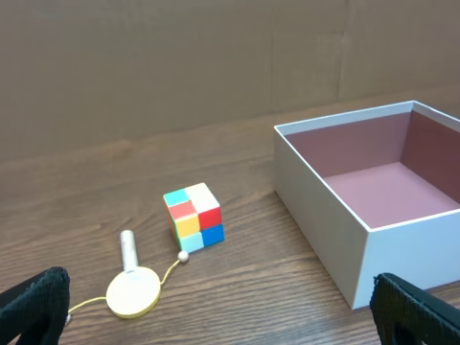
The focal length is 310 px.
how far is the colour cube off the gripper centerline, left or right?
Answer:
Laterally, the colour cube lies away from the gripper tips by 3.0 centimetres to the left.
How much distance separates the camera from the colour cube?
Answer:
The depth of the colour cube is 32.4 centimetres.
